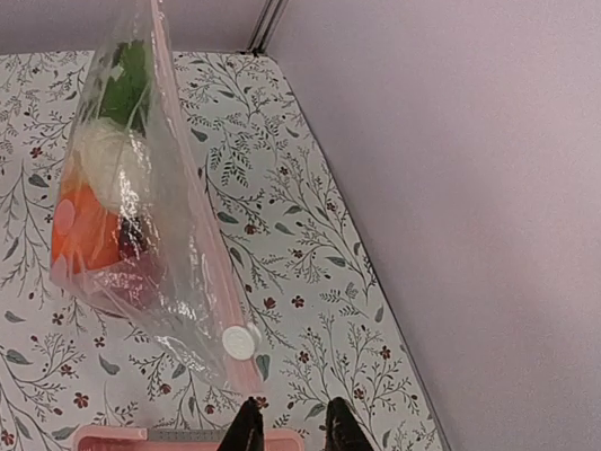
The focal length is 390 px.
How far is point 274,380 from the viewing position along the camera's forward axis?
429 millimetres

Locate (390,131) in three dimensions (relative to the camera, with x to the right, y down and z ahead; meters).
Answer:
(0.128, -0.132, 0.523)

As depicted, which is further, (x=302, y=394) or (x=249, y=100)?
(x=249, y=100)

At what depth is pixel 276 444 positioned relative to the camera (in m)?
0.35

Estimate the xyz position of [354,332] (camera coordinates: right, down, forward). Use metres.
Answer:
(0.074, 0.145, 0.508)

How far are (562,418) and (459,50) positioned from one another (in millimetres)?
454

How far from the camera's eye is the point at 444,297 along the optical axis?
481mm

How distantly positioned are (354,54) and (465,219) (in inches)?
12.05

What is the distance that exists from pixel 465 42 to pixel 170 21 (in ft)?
1.78

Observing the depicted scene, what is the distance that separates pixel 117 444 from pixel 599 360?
50.5 cm

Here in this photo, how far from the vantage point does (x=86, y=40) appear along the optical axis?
1.921 ft

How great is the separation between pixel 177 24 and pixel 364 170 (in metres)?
0.46

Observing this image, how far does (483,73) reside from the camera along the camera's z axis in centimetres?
38.4

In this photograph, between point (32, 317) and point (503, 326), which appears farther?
point (503, 326)

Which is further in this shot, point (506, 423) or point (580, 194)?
point (506, 423)

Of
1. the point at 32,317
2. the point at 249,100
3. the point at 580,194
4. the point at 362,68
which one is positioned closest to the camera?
the point at 580,194

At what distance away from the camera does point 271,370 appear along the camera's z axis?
1.424ft

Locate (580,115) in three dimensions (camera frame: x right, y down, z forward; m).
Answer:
(0.277, -0.106, 0.299)

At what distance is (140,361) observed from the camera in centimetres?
37.6

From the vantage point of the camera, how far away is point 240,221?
52.0cm

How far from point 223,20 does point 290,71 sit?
0.18m

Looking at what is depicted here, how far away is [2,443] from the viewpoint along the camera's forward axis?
263 mm

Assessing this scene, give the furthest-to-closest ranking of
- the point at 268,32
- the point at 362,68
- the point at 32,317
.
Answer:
1. the point at 268,32
2. the point at 362,68
3. the point at 32,317
